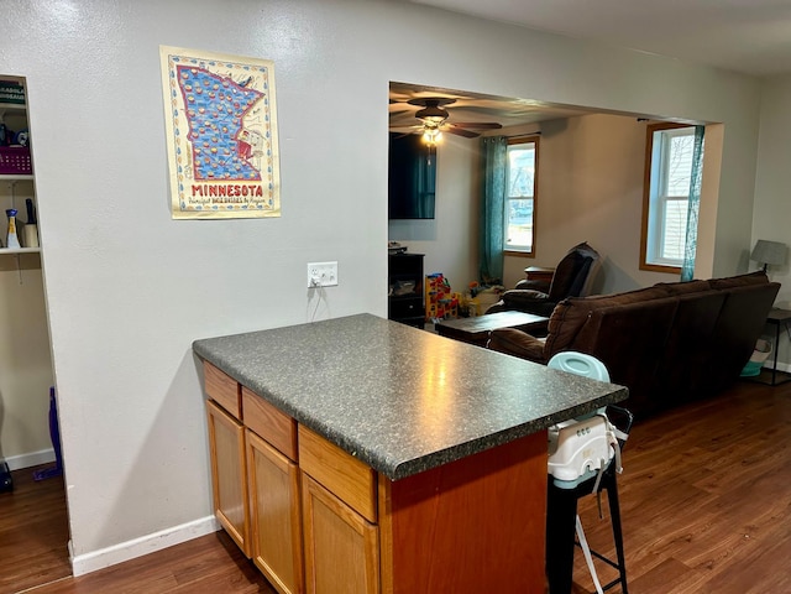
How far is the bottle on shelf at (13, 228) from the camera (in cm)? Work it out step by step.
Edges: (13, 208), (13, 249)
True span ≈ 19.3 cm
Span in pixels = 249 - 208 = 41 px
Focal length ≈ 590 px
Depth = focal length · true span / span in pixels = 590 · 19.3 / 41 = 277.7 cm
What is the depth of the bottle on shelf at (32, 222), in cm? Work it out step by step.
Edges: (29, 197), (32, 247)
True span ≈ 24.8 cm
Span in pixels = √((32 - 29)² + (247 - 197)²) = 50 px
Depth = focal length · true span / span in pixels = 590 · 24.8 / 50 = 292.6 cm
